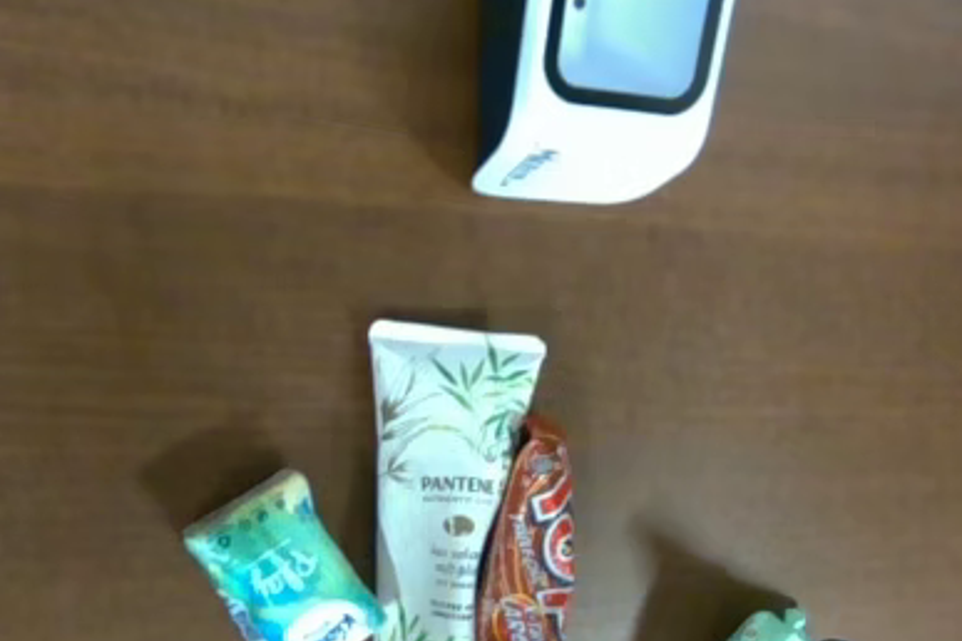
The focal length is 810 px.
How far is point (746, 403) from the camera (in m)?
0.42
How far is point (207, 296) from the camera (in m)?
0.33
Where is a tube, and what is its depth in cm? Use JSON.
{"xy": [453, 376], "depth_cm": 34.0}
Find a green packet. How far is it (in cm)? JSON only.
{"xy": [299, 602], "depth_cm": 31.0}
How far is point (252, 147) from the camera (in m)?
0.34
